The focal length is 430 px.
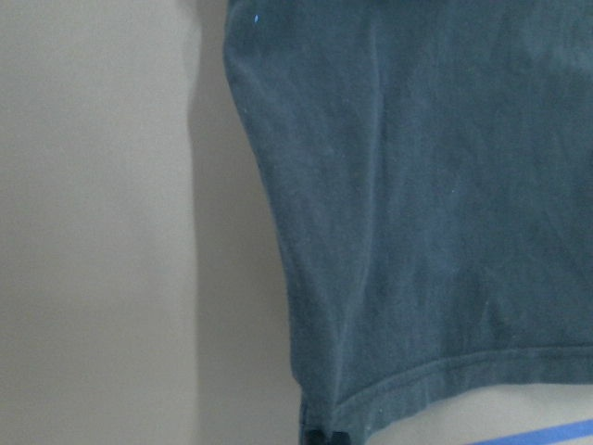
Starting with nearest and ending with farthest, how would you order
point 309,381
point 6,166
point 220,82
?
point 309,381 → point 6,166 → point 220,82

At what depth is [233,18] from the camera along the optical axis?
0.205m

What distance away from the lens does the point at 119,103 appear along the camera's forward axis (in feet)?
0.679

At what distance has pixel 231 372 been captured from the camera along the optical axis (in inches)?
8.33

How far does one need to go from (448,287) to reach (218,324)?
0.421 feet

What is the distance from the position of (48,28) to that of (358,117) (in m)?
0.154

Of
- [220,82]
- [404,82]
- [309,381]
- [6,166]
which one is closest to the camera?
[309,381]

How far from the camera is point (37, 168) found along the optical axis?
0.196 meters

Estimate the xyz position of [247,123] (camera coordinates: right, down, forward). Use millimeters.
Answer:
(-22, -46, 196)

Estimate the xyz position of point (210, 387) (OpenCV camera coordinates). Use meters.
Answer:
(-0.042, 0.078, 0.209)

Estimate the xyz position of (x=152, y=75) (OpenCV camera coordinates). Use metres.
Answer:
(-0.071, -0.073, 0.212)

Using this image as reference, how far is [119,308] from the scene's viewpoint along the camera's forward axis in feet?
0.659

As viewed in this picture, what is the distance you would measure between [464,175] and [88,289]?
21.0 cm

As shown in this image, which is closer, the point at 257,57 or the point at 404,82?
the point at 257,57

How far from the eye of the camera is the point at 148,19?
0.213m

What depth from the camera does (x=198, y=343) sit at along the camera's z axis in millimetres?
209

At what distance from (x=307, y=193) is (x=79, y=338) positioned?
12.3cm

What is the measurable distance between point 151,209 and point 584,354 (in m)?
0.260

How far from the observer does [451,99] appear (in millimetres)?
254

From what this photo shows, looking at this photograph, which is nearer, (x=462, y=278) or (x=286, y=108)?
(x=286, y=108)

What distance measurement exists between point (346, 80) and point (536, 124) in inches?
5.09

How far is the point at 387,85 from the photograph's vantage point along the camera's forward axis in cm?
23.7

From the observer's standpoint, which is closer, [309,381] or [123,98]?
[309,381]
